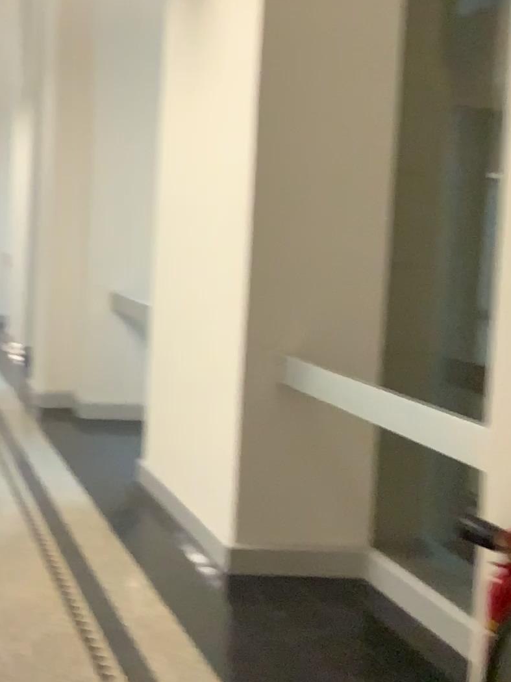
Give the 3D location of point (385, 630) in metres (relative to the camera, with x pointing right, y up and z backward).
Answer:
(0.49, -1.08, -3.99)

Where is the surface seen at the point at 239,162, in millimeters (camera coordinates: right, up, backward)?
(-69, 764, -4430)

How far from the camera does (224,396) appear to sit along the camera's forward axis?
4.67m

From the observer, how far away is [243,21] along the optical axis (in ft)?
14.5

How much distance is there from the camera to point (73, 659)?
361 centimetres

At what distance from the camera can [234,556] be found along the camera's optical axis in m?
4.64

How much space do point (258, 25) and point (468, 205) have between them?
4.19ft

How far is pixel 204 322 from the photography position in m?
4.94

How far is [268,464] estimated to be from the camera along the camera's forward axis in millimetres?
4539

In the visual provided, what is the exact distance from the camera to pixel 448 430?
10.6 feet

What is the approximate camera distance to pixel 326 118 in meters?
4.39

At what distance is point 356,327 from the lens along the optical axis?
448 centimetres

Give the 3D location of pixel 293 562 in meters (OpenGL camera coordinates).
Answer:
(0.16, -0.96, -4.61)
